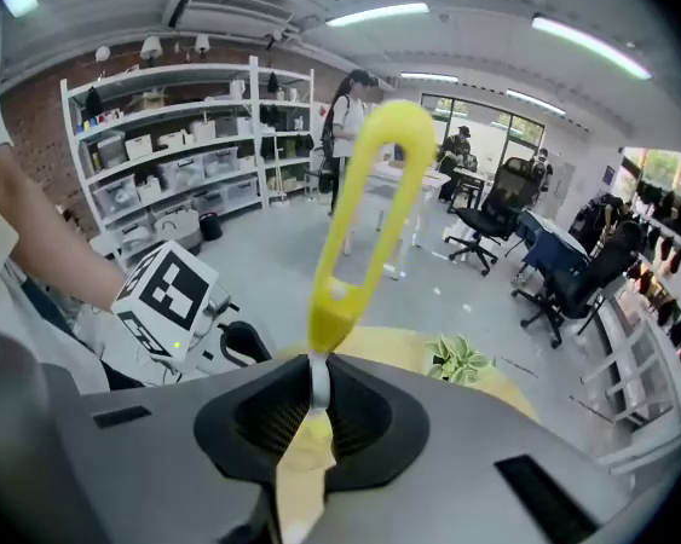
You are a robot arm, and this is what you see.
Range to point (238,186)? (Unit: cm) Roughly is fine. Digits only. 189
Depth to point (405,246), please. (Unit: cm) Roughly is fine. Digits only. 131
Give me the direct distance from point (249,268) to point (405,246). (Unit: cm) Roughly is fine. Digits only. 129
Please give distance of point (238,186) from point (488,276). (Unit: cm) Roughly is fine. Digits only. 296
Is point (250,291) farther from the camera than point (211,166)? Answer yes or no. No.
